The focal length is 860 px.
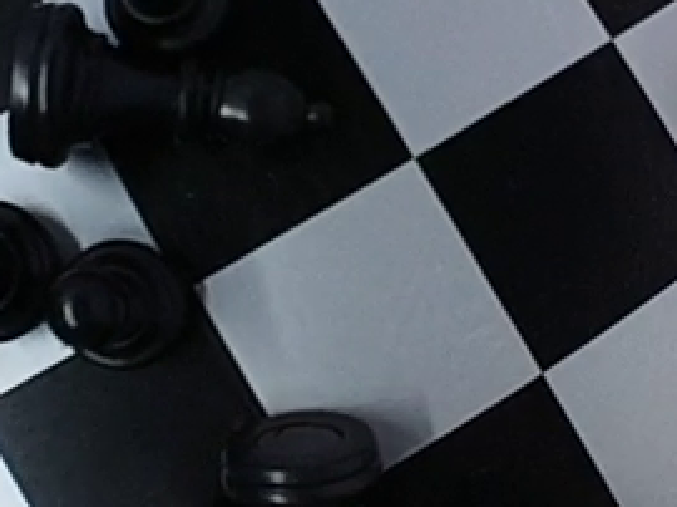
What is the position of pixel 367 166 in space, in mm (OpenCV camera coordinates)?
(4, -11, 105)

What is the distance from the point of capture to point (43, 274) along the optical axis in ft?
0.326

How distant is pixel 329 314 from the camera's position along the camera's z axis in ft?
0.343

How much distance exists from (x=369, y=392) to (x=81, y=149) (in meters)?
0.047

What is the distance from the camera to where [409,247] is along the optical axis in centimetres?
10.5

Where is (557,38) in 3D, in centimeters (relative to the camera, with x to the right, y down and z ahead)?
(2.9, -2.8, 10.7)

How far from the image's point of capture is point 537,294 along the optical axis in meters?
0.105

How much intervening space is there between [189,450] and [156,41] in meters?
0.050

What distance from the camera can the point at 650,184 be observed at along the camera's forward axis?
10.7 centimetres

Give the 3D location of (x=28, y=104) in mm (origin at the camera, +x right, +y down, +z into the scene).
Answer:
(-33, -15, 87)

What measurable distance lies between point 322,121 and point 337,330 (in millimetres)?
25

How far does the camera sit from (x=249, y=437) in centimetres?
9.9

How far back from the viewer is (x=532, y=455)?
10.5 cm

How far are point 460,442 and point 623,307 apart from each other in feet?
0.088

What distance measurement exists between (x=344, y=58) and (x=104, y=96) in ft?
0.103

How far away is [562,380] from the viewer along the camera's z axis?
0.105m

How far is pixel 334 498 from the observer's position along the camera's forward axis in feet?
0.306
